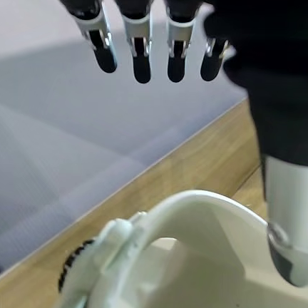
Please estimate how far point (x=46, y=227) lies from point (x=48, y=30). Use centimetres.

The distance separating point (x=46, y=227) and point (x=48, y=30) is roughly 34.9 cm.

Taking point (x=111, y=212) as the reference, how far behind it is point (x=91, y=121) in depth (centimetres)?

Along the optical axis, point (x=91, y=121) is offset behind point (x=111, y=212) by 12.8 cm.

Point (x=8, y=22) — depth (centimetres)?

Point (x=8, y=22) has a depth from the camera of 35.9 cm.

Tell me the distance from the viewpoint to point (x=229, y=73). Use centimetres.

Relative to the camera, point (x=229, y=73) sits at a depth of 6.5 cm.

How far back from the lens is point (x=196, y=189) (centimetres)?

The distance from the camera to point (x=196, y=189) comes out to 36.2 cm.

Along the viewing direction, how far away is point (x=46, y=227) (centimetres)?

Looking through the camera, point (x=46, y=227) is about 40.8 cm away.

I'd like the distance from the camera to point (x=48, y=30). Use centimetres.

Point (x=48, y=30) appears at a camera distance of 38.7 cm.

